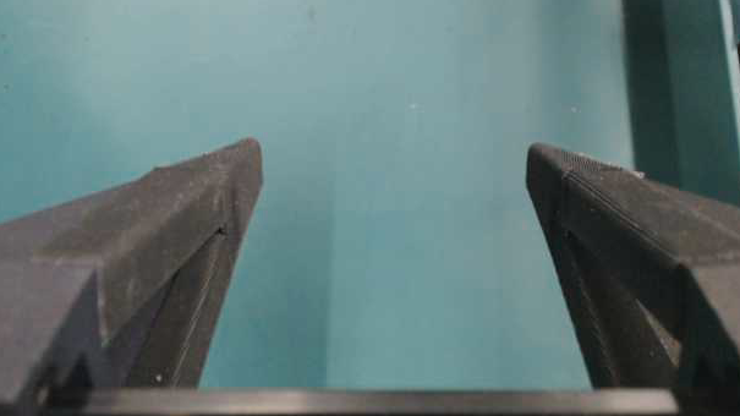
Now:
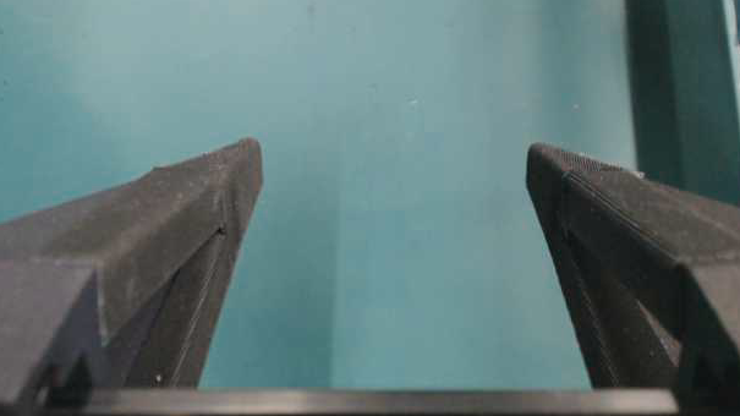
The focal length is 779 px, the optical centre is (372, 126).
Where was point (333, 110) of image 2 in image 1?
[332, 112]
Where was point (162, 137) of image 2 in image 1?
[162, 139]
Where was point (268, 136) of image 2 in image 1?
[268, 136]
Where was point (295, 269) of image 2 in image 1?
[294, 270]
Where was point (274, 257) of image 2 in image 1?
[274, 258]
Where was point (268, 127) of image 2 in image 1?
[268, 129]
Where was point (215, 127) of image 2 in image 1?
[215, 129]
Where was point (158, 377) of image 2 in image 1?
on the gripper
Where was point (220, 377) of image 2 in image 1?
[220, 377]
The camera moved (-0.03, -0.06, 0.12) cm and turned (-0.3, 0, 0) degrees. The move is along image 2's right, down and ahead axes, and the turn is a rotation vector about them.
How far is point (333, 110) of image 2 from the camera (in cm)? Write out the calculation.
In image 1: (332, 112)
Lens distortion: small
With the camera's turn undone = (332, 112) rotated by (0.3, 0, 0) degrees = (332, 108)
Shift in y = 108 - 110 = -2 px, too small to triangulate
Estimated depth ~ 23.5 cm
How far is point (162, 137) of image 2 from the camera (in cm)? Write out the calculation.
In image 1: (162, 139)
Lens distortion: small
With the camera's turn undone = (162, 139) rotated by (0.3, 0, 0) degrees = (162, 135)
Shift in y = 135 - 137 = -2 px, too small to triangulate
Estimated depth ~ 23.0 cm
